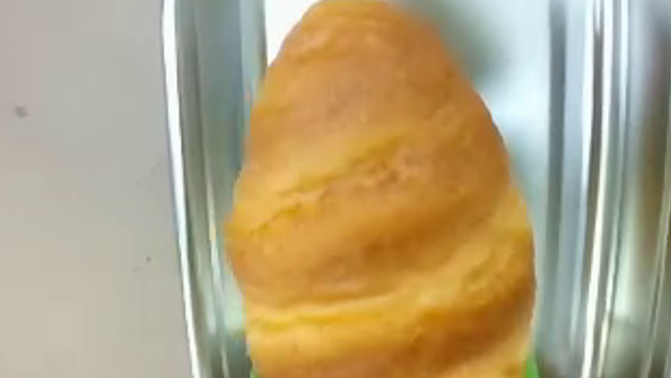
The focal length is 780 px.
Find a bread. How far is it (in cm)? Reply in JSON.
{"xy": [380, 227], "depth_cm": 10.4}
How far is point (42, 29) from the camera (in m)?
0.22
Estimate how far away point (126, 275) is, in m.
0.24
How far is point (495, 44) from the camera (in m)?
0.22
